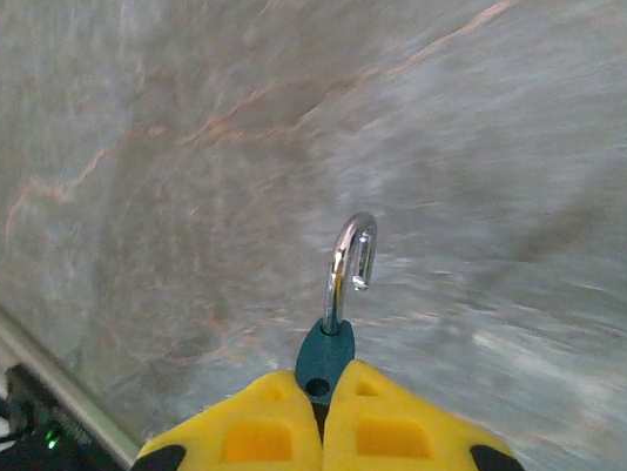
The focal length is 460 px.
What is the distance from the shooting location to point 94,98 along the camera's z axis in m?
0.249

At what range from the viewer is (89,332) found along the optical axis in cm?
29.4

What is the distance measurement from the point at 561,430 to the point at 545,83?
0.094 meters

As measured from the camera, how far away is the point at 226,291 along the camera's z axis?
8.09 inches

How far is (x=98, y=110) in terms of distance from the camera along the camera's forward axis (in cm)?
24.9

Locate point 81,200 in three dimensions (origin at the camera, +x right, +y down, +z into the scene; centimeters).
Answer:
(-13.8, -2.1, 27.5)

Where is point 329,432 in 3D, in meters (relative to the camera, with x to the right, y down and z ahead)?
(0.002, 0.029, 0.067)

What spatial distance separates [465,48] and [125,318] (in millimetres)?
227

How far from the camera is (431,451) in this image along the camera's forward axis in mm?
66

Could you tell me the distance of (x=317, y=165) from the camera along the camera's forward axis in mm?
163

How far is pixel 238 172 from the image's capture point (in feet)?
0.617

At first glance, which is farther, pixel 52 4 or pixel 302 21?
pixel 52 4

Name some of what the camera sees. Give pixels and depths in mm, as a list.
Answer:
- tiny dark teal padlock (324, 356): 93 mm

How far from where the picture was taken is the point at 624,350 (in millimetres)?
113

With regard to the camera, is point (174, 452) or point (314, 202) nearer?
point (174, 452)

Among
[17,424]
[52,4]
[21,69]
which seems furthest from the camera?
[17,424]

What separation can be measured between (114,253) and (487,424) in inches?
8.27

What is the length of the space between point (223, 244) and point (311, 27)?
3.79 inches
